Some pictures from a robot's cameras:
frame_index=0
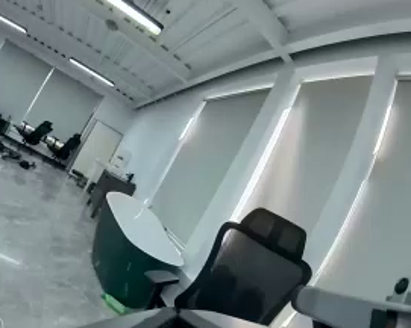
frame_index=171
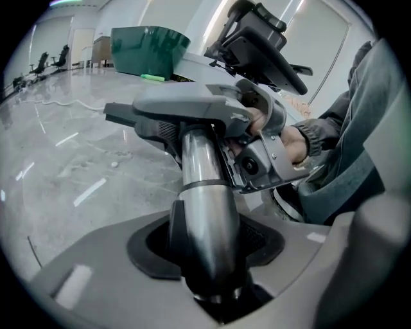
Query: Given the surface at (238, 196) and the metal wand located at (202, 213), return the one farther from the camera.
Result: the surface at (238, 196)
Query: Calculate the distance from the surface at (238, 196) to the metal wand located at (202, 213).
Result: 14 cm
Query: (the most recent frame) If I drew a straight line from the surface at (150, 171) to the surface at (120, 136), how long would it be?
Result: 11 cm
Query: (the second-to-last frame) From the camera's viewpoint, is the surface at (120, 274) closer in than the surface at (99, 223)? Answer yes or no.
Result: yes
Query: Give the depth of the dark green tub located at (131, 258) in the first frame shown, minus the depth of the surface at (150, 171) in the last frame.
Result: 134 cm
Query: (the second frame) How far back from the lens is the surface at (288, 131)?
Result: 10 cm
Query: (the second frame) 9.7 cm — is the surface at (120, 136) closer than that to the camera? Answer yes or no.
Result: no
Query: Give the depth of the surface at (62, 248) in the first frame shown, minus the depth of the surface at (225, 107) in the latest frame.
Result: 168 cm
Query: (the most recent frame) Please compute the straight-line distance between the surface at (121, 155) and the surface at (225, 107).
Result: 18 cm
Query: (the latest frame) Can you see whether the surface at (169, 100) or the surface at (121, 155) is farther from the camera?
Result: the surface at (121, 155)
